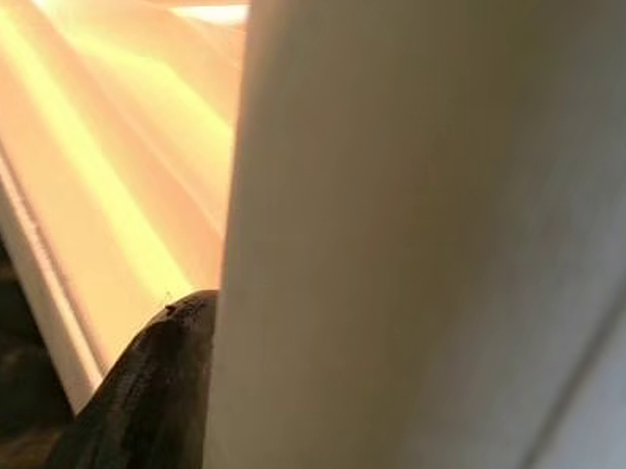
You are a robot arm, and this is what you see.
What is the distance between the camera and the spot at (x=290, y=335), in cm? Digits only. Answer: 5.4
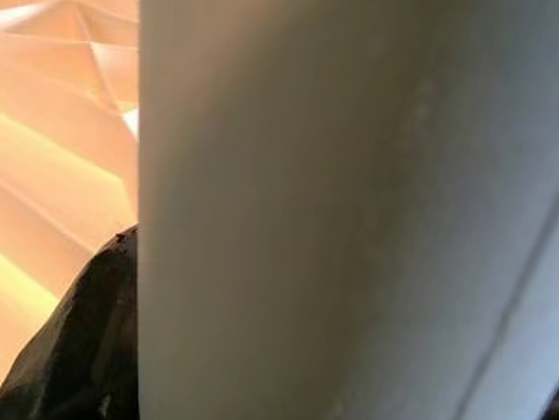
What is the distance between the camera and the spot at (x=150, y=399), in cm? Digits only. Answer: 6.1
